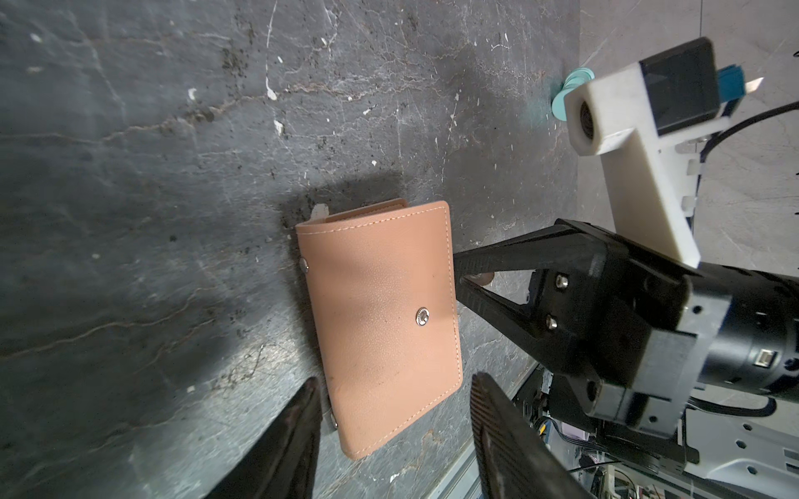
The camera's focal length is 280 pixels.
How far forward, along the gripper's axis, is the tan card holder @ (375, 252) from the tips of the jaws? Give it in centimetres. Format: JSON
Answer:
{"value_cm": 4.7}
